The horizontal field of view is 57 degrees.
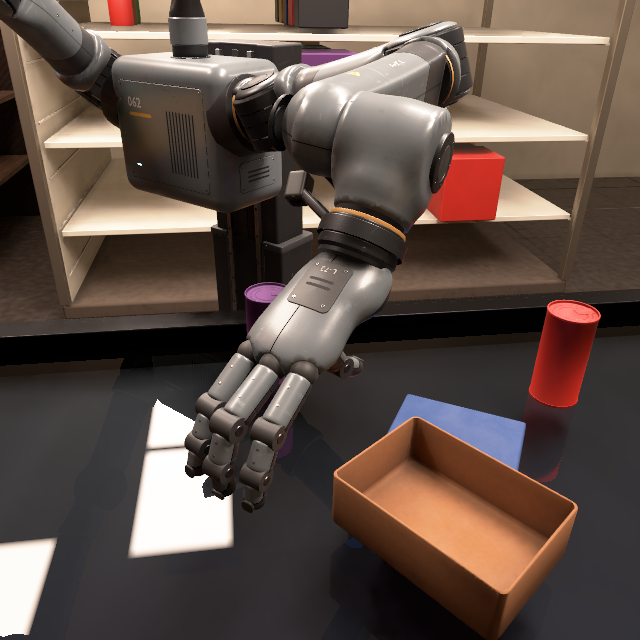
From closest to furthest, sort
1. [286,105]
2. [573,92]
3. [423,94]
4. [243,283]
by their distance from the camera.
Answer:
1. [286,105]
2. [423,94]
3. [243,283]
4. [573,92]

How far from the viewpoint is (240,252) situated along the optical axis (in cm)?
130.9

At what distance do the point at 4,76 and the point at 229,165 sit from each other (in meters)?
3.797

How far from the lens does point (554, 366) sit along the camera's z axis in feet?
2.472

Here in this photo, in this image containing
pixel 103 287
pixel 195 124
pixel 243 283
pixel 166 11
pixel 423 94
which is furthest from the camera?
pixel 166 11

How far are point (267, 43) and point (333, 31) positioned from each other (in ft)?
6.404

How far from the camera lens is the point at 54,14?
93.6cm

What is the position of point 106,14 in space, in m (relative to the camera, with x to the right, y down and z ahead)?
(-1.620, -2.319, 4.439)

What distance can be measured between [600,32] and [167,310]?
14.818ft

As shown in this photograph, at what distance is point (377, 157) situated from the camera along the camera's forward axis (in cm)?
39.3

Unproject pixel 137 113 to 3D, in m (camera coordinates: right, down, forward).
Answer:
(-0.326, -0.369, 1.046)

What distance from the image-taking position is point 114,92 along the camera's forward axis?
1067 mm

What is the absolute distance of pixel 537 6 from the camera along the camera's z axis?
4873 mm

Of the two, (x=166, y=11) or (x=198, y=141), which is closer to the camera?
(x=198, y=141)

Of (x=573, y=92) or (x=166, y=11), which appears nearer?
(x=166, y=11)

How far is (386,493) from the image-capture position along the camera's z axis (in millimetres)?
597

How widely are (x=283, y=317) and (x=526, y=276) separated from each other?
315.6 cm

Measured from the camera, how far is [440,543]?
542 mm

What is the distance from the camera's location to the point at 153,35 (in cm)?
244.0

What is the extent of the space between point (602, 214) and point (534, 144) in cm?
114.6

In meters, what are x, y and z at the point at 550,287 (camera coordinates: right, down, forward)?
(1.291, -0.182, 3.275)

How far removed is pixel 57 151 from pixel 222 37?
987 mm

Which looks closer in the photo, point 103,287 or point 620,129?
point 103,287
